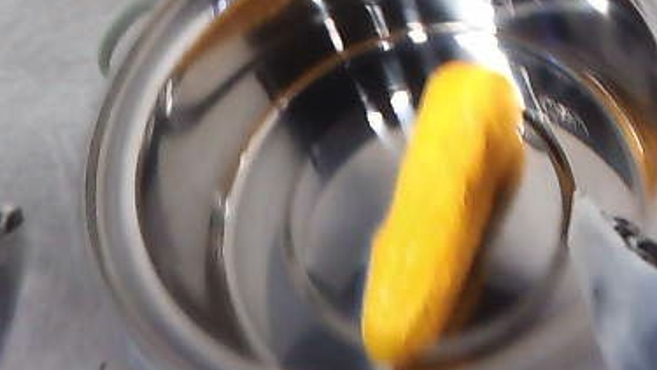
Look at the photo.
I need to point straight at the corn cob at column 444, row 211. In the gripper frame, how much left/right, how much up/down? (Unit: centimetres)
You'd move 5.3 cm right and 8.8 cm down.
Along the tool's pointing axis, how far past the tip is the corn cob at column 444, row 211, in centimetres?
15.2 cm in the pointing direction.
